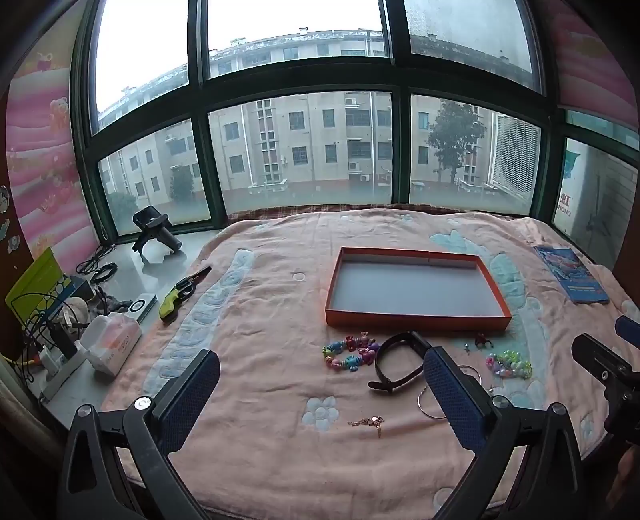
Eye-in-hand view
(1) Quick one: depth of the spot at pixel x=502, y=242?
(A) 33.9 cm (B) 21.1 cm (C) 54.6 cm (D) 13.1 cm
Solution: C
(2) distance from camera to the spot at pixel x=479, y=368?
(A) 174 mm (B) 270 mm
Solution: B
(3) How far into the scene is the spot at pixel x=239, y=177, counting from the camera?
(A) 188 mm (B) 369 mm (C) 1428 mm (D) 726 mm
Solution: D
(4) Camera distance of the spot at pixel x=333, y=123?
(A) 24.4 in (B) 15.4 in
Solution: A
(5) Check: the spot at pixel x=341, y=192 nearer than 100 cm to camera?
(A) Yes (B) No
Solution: A
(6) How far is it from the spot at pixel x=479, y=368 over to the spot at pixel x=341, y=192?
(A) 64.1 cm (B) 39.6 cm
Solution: A
